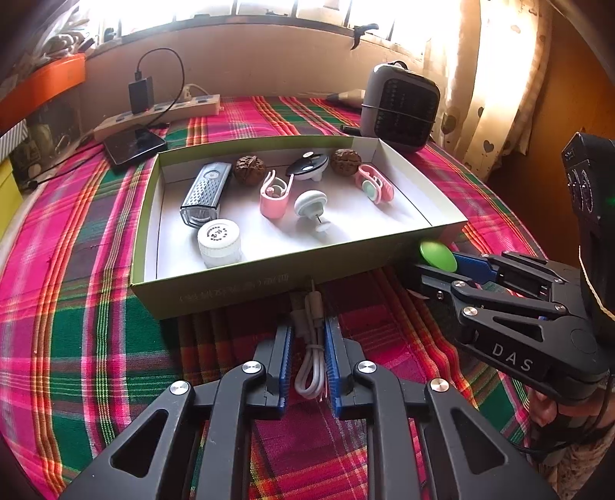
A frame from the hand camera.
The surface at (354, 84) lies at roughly 509 mm from the camera.
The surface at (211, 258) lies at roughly 135 mm from the camera.
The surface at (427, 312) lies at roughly 149 mm from the camera.
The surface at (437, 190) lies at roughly 194 mm from the camera.
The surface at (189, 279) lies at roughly 99 mm from the camera.
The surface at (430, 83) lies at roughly 240 mm from the camera.
